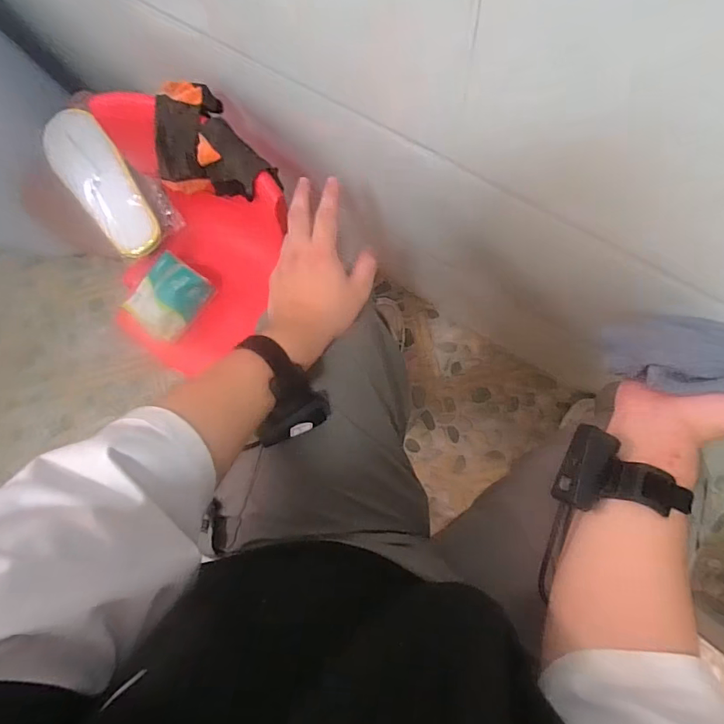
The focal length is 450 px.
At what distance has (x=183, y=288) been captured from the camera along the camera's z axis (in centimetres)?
70.3

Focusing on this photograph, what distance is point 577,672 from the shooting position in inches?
13.23

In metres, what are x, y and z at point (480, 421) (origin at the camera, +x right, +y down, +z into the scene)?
(0.254, 0.128, 0.968)

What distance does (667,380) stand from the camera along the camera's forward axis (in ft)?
1.304

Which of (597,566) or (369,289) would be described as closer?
(597,566)

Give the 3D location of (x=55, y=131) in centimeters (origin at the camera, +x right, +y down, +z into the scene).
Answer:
(-48.1, -36.3, 71.2)

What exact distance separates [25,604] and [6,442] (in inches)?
41.01

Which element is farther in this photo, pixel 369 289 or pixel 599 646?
pixel 369 289

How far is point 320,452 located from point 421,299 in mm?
613

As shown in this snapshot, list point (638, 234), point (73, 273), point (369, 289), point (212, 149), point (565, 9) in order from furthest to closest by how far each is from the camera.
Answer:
1. point (73, 273)
2. point (212, 149)
3. point (369, 289)
4. point (638, 234)
5. point (565, 9)

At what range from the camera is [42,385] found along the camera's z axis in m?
1.052

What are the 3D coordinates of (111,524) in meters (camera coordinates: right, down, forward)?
(-0.150, 0.097, 0.273)

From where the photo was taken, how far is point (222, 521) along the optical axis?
0.492 m

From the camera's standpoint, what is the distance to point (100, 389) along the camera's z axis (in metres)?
1.060

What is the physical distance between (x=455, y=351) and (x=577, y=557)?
0.640 m

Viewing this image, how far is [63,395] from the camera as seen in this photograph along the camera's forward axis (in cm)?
105.6

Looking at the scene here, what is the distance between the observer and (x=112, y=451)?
288 mm

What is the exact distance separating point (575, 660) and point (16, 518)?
1.287 ft

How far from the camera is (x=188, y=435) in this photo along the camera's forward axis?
332mm

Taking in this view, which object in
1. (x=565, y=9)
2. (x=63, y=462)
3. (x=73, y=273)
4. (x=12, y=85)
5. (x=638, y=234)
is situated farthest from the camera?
(x=73, y=273)

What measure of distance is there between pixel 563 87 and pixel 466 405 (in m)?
0.746

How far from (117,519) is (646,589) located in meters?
0.387

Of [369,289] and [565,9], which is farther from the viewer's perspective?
[369,289]
